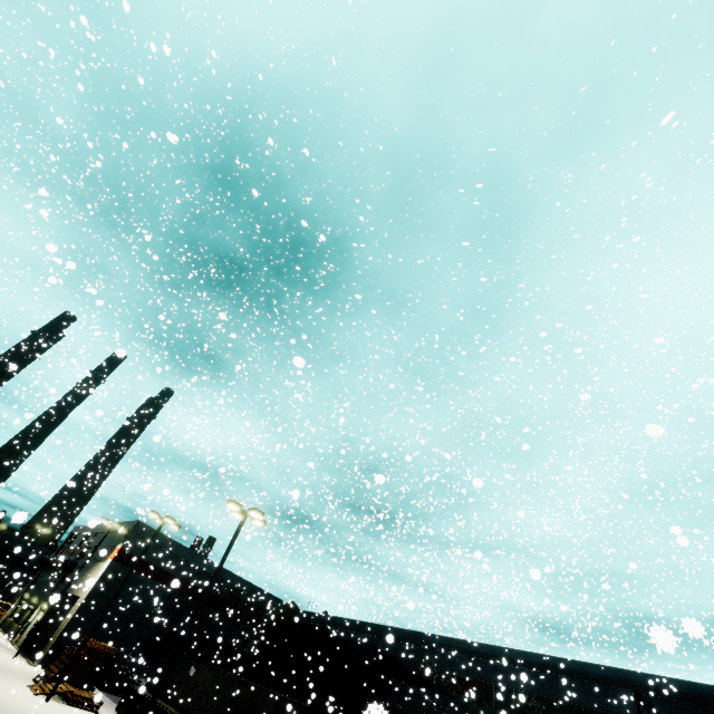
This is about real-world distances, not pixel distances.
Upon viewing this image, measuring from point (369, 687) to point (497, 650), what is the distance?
1018 cm

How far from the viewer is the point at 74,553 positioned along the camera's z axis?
40.1 metres

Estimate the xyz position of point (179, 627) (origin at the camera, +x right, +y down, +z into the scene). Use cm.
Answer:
(-1674, 2546, 3359)

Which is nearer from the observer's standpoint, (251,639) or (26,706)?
(26,706)

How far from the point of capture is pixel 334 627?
125 ft

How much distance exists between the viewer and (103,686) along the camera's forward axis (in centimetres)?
2866

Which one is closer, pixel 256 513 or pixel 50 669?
pixel 256 513

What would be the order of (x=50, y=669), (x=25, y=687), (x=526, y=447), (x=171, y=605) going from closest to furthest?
(x=526, y=447) < (x=25, y=687) < (x=50, y=669) < (x=171, y=605)

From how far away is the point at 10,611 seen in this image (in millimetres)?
40250

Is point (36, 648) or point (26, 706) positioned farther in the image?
point (36, 648)

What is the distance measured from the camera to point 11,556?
69.0 m

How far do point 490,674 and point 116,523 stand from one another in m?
33.1

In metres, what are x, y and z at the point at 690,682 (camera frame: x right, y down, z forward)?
(19.56, 19.10, 20.97)

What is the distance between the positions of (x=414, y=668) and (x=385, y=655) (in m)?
7.30

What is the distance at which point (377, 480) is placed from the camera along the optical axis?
4844 mm

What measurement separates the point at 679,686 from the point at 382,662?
728 inches

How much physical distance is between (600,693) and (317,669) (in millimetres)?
19245

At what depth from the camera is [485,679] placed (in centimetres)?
2717

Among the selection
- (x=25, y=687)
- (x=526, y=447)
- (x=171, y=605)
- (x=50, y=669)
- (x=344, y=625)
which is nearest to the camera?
(x=526, y=447)

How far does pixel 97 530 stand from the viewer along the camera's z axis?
130 feet

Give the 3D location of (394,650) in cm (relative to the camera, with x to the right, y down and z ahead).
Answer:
(344, 2702, 3281)

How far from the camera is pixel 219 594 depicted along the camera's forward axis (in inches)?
1449

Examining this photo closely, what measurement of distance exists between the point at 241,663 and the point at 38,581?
3014 cm
